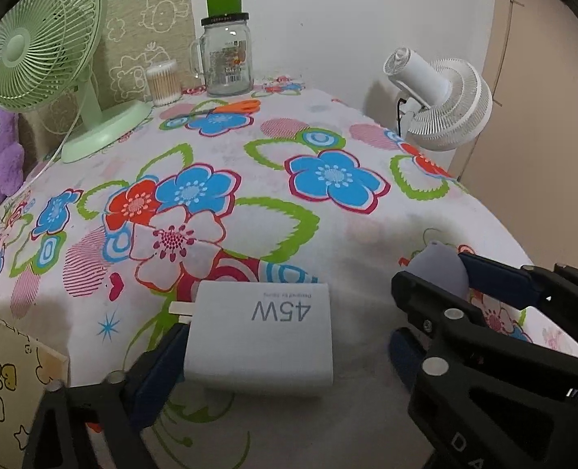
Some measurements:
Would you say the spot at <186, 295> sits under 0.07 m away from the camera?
No

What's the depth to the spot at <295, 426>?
0.083 m

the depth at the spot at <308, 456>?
0.073 m

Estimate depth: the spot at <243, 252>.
0.143 m

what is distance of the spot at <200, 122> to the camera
0.273 m

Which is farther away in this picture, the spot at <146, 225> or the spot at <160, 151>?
The spot at <160, 151>

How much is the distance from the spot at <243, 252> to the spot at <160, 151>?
0.173 m

